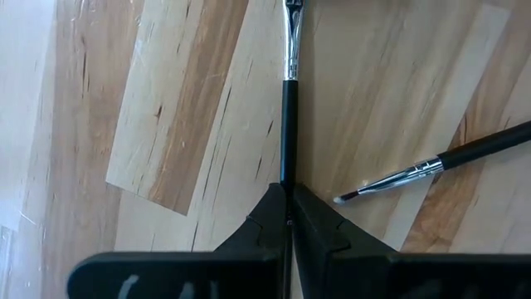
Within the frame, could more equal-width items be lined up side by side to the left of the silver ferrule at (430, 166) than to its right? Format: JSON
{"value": "yes"}

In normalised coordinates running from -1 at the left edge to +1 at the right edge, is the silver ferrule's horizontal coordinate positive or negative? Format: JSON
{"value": "positive"}

